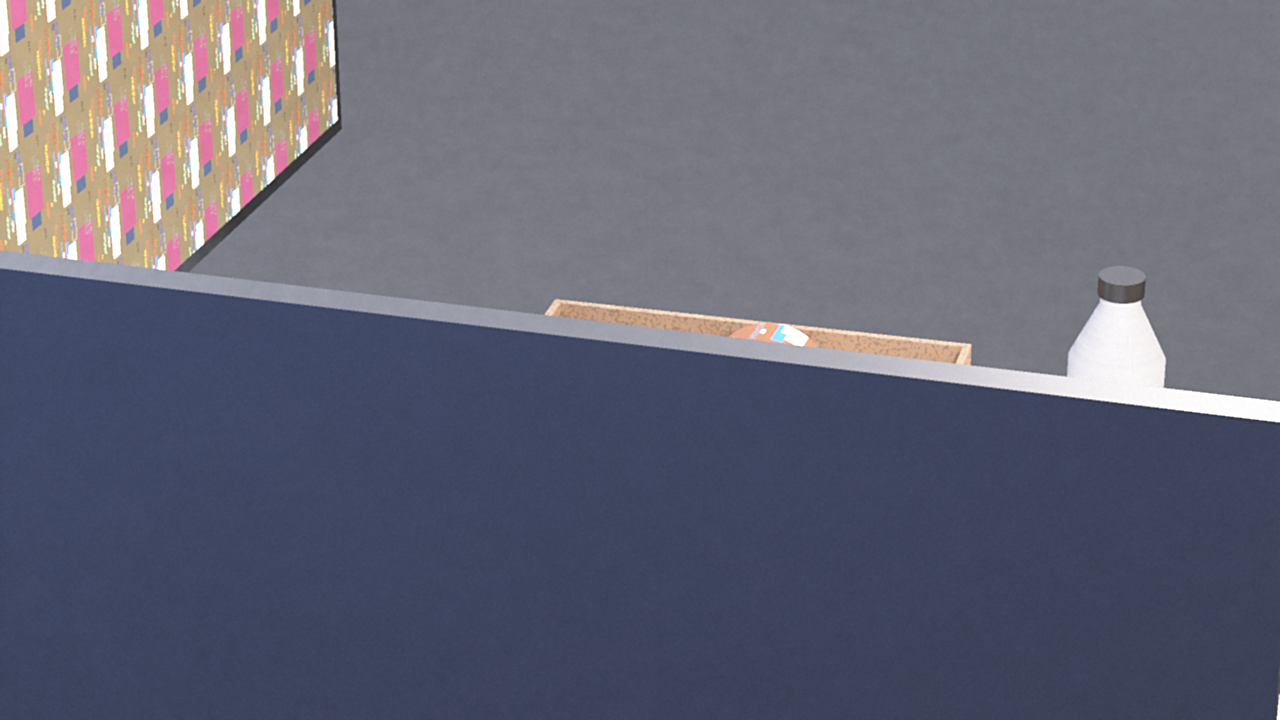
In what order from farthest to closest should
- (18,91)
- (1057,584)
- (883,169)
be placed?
(883,169)
(18,91)
(1057,584)

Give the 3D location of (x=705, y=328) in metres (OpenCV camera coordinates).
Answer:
(0.046, -0.022, 2.341)

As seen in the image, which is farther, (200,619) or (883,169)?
(883,169)

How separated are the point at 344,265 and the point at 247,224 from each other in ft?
0.73

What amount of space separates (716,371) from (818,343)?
76.7 cm

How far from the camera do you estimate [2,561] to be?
172.7 centimetres

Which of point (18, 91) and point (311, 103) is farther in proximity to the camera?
point (311, 103)

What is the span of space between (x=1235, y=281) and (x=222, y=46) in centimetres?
279.3

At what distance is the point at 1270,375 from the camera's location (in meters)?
4.55

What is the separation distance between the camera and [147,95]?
86.15 inches

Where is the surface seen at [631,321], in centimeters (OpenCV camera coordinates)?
(-0.6, -2.7, 235.4)

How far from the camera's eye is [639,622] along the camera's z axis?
163.3 cm

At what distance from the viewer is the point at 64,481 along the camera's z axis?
1694 millimetres

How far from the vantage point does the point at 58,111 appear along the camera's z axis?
2067mm

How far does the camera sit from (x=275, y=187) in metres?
2.42

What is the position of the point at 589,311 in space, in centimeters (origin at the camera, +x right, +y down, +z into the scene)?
(-3.6, -3.4, 236.0)

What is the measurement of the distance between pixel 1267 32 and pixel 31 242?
4037 millimetres

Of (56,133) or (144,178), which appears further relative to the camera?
(144,178)

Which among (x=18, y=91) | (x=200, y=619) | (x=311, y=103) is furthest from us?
(x=311, y=103)

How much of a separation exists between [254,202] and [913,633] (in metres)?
0.92

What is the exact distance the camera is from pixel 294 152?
96.20 inches

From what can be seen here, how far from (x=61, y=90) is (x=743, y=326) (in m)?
0.53

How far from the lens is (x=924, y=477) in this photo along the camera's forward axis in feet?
5.10
